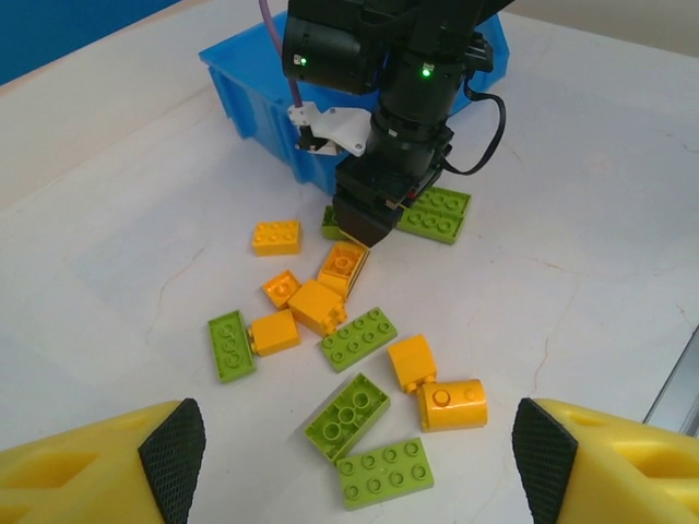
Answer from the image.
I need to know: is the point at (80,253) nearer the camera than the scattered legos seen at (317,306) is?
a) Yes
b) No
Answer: b) No
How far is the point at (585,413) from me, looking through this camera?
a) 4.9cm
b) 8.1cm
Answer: b) 8.1cm
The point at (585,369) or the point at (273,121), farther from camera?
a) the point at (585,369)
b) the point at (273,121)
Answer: b) the point at (273,121)
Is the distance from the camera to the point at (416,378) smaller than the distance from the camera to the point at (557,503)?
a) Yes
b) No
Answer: b) No
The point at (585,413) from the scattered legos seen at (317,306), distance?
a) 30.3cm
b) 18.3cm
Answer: a) 30.3cm
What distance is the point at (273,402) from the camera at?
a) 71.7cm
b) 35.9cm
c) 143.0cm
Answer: b) 35.9cm
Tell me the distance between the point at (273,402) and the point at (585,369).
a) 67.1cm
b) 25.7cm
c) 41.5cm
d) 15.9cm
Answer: b) 25.7cm
